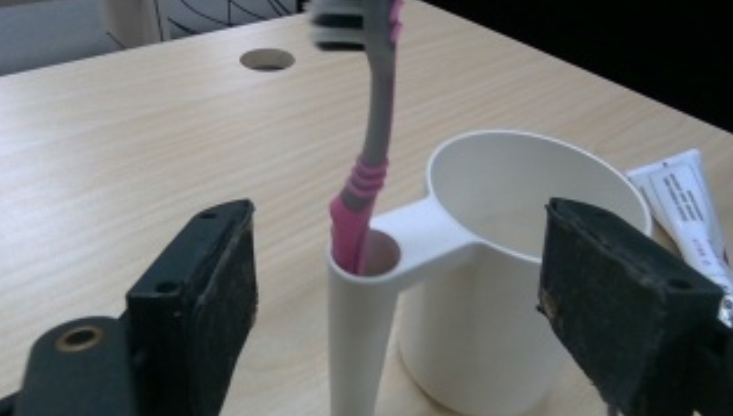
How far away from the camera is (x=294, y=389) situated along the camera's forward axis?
0.214 meters

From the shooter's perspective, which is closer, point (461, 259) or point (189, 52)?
point (461, 259)

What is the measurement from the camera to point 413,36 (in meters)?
0.527

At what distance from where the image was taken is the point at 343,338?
0.155 metres

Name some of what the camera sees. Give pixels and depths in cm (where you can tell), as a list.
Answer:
- toothbrush [368, 128]
- cup [520, 268]: 15.1 cm

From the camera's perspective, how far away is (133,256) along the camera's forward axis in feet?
0.859

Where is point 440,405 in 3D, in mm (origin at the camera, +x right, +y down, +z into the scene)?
(31, 84, 215)

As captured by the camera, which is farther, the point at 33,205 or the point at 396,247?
the point at 33,205

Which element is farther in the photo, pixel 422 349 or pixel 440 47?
pixel 440 47

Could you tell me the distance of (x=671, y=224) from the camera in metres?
0.292

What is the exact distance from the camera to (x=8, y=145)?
1.070ft

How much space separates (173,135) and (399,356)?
0.739 feet

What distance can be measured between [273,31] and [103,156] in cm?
24.8

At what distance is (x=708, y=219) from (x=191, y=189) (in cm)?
30.0

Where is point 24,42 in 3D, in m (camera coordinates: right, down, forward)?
(-1.231, -0.595, 1.778)

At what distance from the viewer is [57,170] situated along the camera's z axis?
310 millimetres

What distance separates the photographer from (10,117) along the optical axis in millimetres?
351

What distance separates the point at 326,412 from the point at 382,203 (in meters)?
0.138
